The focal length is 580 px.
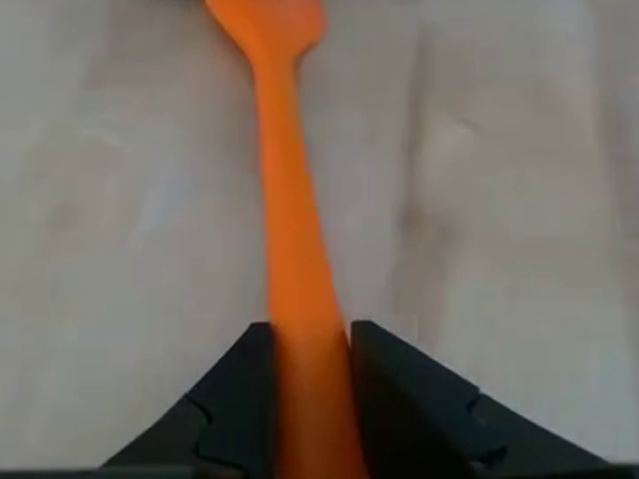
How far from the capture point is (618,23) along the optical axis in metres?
0.13

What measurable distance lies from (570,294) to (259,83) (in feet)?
0.22

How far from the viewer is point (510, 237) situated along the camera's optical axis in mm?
103

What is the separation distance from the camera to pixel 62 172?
0.11 m

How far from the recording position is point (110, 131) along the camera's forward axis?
0.383ft

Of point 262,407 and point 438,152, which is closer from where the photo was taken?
point 262,407

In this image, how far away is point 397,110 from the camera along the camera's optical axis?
11.7cm

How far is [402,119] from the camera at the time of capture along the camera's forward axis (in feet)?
0.38

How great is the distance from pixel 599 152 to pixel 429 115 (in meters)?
0.03

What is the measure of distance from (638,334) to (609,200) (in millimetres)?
25

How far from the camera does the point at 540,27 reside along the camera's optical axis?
128mm

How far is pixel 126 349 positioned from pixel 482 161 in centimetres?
7.3

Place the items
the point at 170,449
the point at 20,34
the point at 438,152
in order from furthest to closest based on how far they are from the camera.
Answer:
1. the point at 20,34
2. the point at 438,152
3. the point at 170,449

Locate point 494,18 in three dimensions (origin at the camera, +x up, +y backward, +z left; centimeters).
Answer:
(4.8, -13.0, -3.8)

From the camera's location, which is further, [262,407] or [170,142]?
[170,142]

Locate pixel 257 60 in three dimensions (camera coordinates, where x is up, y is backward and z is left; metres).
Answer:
(0.037, -0.117, 0.013)

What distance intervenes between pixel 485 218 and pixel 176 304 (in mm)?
57

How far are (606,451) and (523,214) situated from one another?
0.04m

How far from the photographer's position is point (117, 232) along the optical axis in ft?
0.34

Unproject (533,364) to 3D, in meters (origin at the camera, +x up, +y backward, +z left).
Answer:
(-0.019, -0.092, -0.033)

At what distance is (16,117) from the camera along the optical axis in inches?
4.70

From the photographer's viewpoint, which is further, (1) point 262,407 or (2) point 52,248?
(2) point 52,248

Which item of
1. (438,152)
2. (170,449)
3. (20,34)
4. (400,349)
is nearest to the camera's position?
(170,449)
